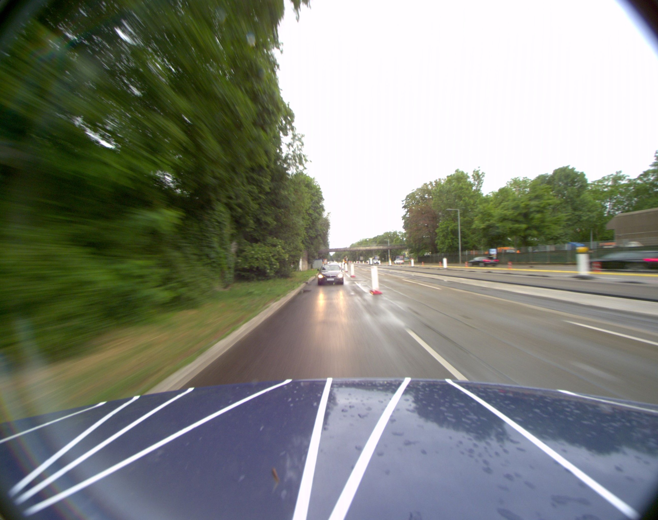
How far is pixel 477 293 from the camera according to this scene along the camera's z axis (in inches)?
333

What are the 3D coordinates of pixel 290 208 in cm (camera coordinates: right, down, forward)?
(-305, -410, 1766)

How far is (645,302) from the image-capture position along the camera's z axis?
20.4ft

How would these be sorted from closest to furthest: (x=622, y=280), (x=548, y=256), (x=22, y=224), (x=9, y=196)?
(x=9, y=196)
(x=22, y=224)
(x=622, y=280)
(x=548, y=256)

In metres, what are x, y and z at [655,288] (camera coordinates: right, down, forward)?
(10.48, 0.84, 7.44)

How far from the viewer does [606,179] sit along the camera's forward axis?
66.2 m

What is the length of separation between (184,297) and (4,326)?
12.5 feet

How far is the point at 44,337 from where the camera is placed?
3.13 metres

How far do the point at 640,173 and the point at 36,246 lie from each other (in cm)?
10531

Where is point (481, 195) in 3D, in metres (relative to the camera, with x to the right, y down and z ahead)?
(33.36, -14.88, 50.99)

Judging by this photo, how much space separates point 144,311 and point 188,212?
5.66m

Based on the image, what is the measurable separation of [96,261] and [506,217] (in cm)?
4184

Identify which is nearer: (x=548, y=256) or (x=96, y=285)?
(x=96, y=285)

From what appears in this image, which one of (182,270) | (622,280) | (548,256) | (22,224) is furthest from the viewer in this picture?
(548,256)

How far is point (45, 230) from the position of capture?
4.11m

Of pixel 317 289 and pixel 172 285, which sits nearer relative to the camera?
pixel 172 285

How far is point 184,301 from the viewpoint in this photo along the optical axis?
6840 millimetres

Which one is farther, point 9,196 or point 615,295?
point 615,295

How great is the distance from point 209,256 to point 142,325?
5444 mm

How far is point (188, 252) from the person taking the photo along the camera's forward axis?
8065mm

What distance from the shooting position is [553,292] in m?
8.24

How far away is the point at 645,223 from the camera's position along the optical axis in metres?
34.7

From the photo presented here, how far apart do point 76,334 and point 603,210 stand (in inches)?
3999
